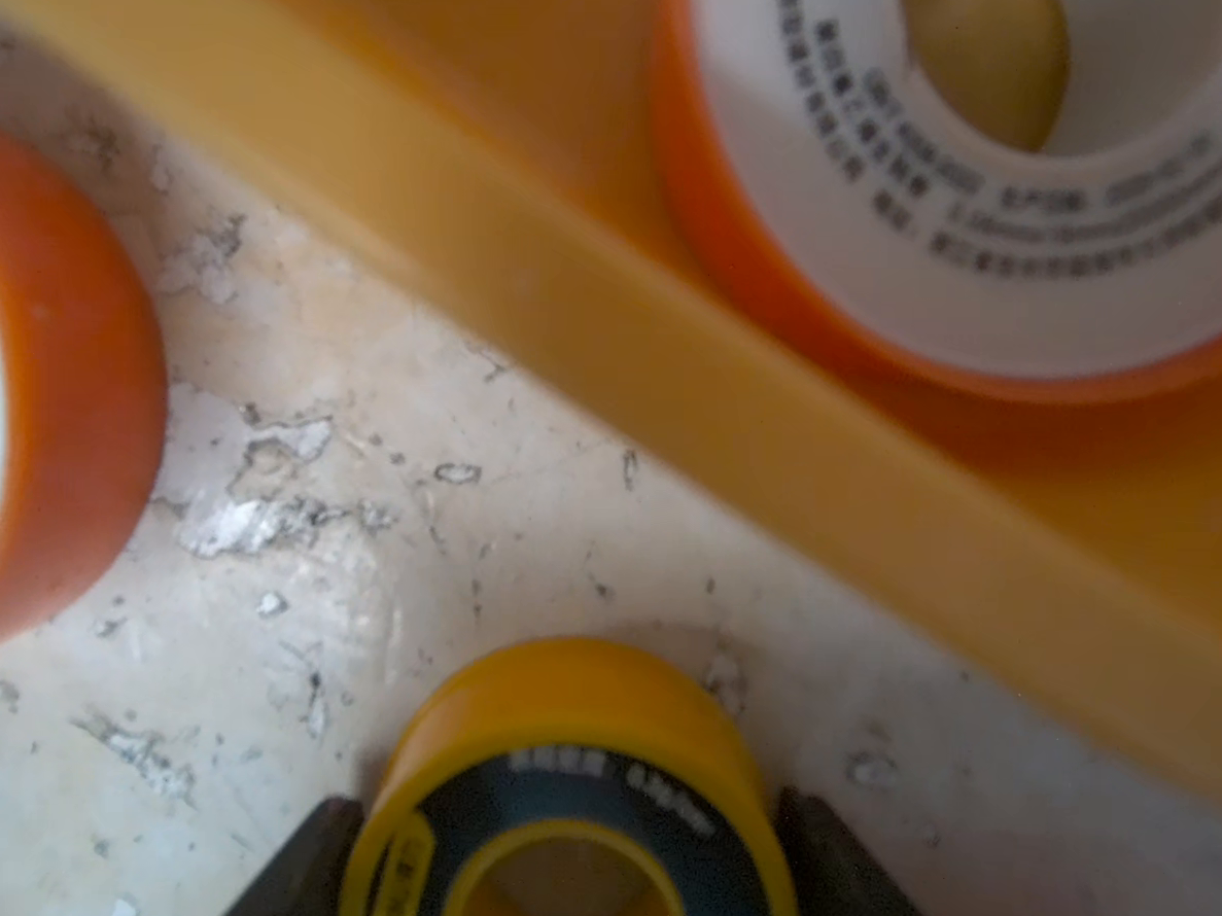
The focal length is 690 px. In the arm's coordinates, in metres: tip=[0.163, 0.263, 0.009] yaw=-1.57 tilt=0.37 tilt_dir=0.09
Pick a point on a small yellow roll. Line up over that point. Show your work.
Small yellow roll: at (573, 716)
Where the gripper would land: (550, 838)
Gap right in the picture ≈ 0.003 m
Gap up in the picture ≈ 0.025 m
Picture right, in the arm's axes = (cos(yaw), sin(yaw)) = (cos(-1.57), sin(-1.57)) = (0.001, -1.000)
Picture up, in the arm's axes = (-sin(yaw), cos(yaw)) = (1.000, 0.001)
Move = gap right * picture right + gap up * picture up = 0.003 * (0.001, -1.000) + 0.025 * (1.000, 0.001) = (0.025, -0.003) m
Goal = tip + move = (0.163, 0.263) + (0.025, -0.003) = (0.188, 0.260) m
Length of the move = sqrt(0.025^2 + (-0.003)^2) = 0.025 m
Lined up already (within 0.02 m)? 0.025 >= 0.02, so no
